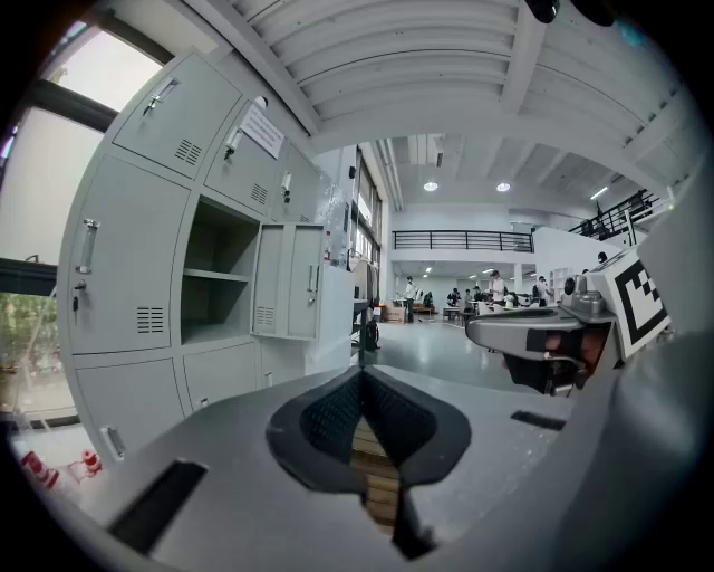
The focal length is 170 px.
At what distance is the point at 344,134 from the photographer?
53.16 inches

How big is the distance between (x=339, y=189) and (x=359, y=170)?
336.2cm

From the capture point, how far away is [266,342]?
0.609 m

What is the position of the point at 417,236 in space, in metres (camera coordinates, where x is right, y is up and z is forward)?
(2.285, 1.880, 6.139)

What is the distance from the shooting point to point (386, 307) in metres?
4.993

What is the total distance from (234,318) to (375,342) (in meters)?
2.122

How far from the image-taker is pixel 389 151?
3.867m

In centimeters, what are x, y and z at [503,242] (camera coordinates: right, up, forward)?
(542.4, 157.5, 504.7)

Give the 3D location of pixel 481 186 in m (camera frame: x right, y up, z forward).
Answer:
(4.450, 3.591, 4.776)

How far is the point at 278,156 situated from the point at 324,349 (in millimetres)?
994

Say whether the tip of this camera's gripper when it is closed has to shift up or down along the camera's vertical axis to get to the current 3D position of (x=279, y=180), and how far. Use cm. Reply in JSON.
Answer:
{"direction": "up", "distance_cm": 50.8}

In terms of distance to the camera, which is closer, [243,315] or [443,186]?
[243,315]

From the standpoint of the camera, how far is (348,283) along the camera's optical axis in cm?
125.6

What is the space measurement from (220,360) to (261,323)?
190 millimetres

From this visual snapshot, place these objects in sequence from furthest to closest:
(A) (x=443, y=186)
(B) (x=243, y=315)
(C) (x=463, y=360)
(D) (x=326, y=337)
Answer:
(A) (x=443, y=186)
(C) (x=463, y=360)
(D) (x=326, y=337)
(B) (x=243, y=315)

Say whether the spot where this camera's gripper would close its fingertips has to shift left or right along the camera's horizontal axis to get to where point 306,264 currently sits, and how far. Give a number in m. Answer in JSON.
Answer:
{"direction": "left", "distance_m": 0.193}

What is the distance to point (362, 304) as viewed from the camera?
204.8cm

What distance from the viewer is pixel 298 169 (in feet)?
2.378

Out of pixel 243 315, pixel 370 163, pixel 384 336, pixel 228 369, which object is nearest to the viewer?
pixel 228 369

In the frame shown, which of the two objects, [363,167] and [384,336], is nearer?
[384,336]

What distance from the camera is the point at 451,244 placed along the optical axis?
5754mm

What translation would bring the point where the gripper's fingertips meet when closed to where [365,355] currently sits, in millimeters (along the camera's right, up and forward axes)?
(90, -930, 2125)

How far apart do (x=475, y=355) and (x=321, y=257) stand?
2884 millimetres

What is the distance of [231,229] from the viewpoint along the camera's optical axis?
665 millimetres

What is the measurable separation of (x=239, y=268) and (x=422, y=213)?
6.934m

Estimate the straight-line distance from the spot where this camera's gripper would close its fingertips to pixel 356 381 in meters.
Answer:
0.018

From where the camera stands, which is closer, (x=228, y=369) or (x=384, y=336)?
(x=228, y=369)
